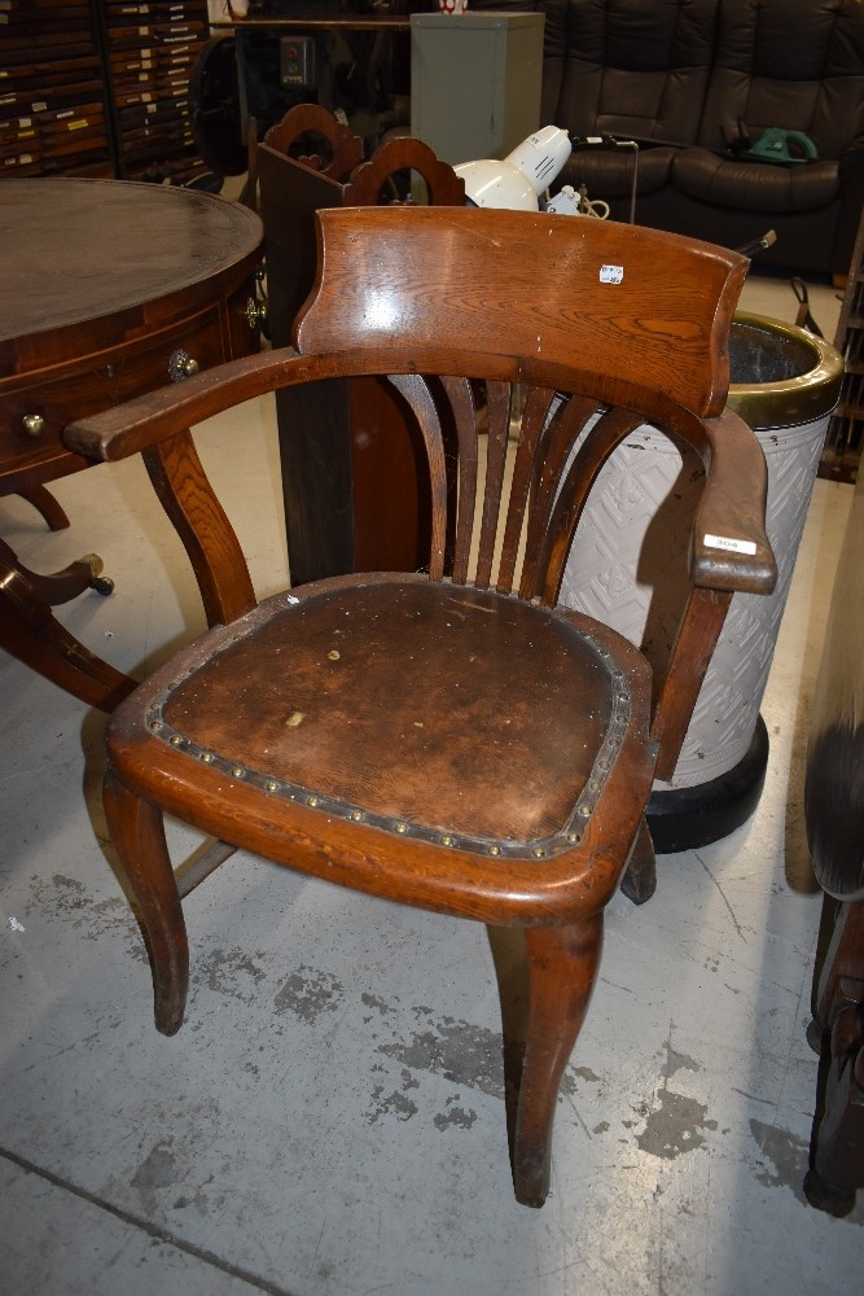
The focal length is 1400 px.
- Longest visible extent of the brown leather seat pad? [m]
= 0.42
- Hey, how wide's the wooden armchair? [m]
= 0.67
- In terms of depth, which comes first from the camera: the white desk lamp seen at 539,174 or the curved chair backrest?
= curved chair backrest
- how far away is the white desk lamp seen at 539,174 from the wooden armchair seen at 464,643
[m]
= 1.20
